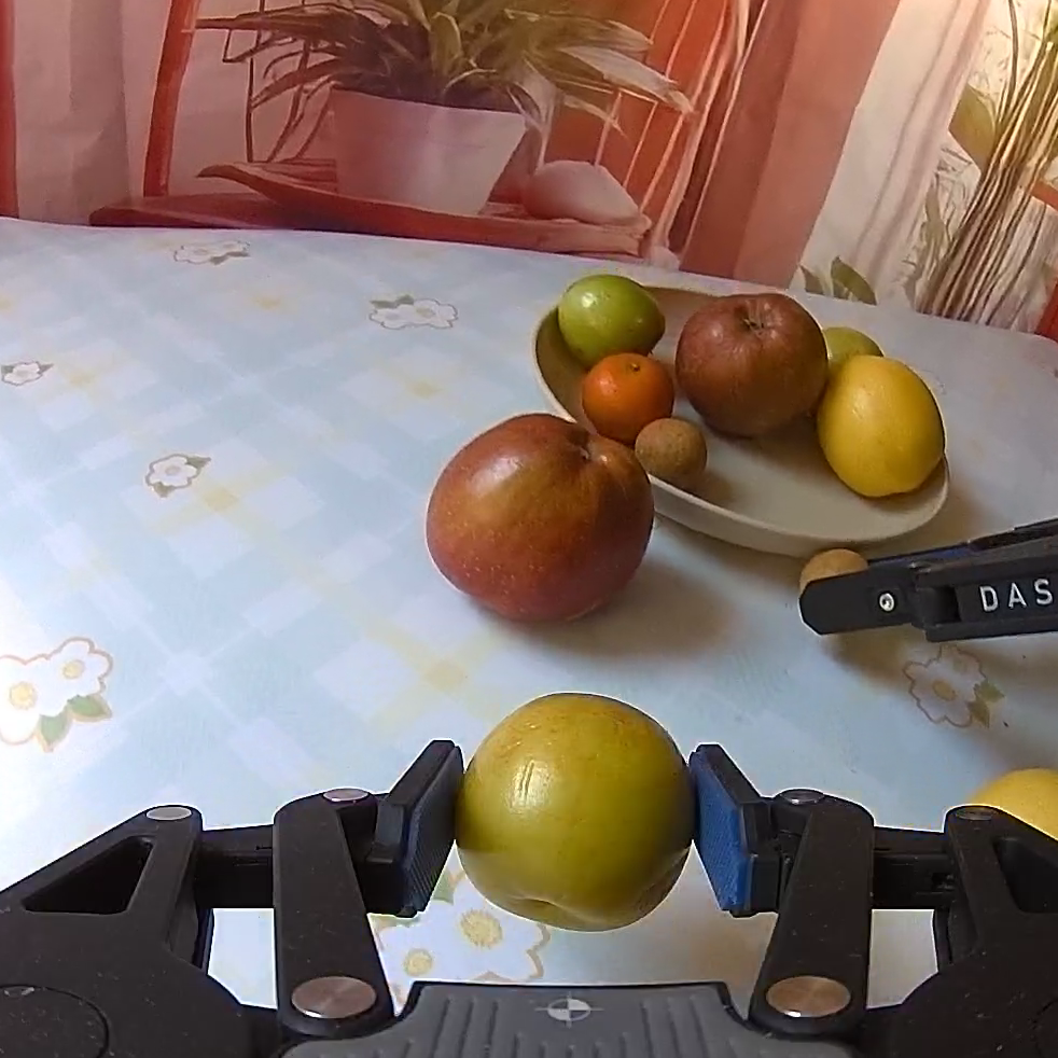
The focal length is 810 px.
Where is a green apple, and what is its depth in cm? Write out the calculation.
Position in the image: (607, 315)
Endpoints: (560, 329), (656, 304)
Apparent size = sqrt((656 - 560)**2 + (329 - 304)**2) = 99 px
Actual size ~ 4.4 cm
Depth = focal length * actual size / apparent size = 810 * 4.4 / 99 = 36.0 cm
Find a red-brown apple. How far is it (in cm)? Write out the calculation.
Position in the image: (541, 514)
Endpoints: (441, 473), (637, 566)
Apparent size = sqrt((637 - 441)**2 + (566 - 473)**2) = 217 px
Actual size ~ 6.4 cm
Depth = focal length * actual size / apparent size = 810 * 6.4 / 217 = 23.9 cm
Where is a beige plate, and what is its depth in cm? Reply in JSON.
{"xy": [768, 495], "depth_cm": 32.7}
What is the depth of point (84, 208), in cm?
48.8
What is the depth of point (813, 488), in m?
0.337
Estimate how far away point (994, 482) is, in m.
0.395
